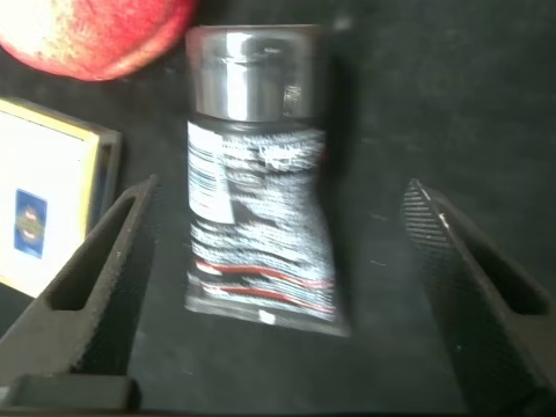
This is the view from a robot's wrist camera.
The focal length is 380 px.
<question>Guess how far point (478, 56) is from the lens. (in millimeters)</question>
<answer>About 136 millimeters.</answer>
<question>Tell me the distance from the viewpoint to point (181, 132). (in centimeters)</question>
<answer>Close to 16.7 centimeters.</answer>
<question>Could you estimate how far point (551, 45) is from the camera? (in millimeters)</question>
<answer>I'd say 131 millimeters.</answer>
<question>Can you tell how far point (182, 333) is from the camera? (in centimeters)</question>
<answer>Close to 19.5 centimeters.</answer>
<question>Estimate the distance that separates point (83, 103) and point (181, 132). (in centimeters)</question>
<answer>Looks like 5.2 centimeters.</answer>
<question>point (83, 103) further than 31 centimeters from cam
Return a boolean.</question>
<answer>false</answer>
